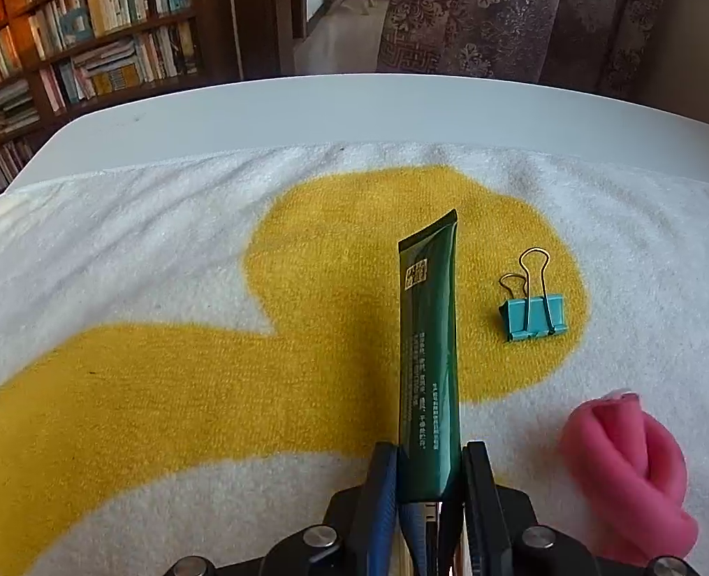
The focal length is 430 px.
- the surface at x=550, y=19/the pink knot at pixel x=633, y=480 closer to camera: The pink knot at pixel x=633, y=480
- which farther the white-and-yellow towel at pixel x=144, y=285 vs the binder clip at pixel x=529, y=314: The white-and-yellow towel
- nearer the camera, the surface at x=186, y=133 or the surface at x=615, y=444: The surface at x=615, y=444
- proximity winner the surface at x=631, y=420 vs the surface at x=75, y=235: The surface at x=631, y=420
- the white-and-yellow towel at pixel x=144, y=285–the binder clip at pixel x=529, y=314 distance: 17.2 centimetres
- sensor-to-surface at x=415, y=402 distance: 11.4 centimetres
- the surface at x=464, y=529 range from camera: 9.7 centimetres
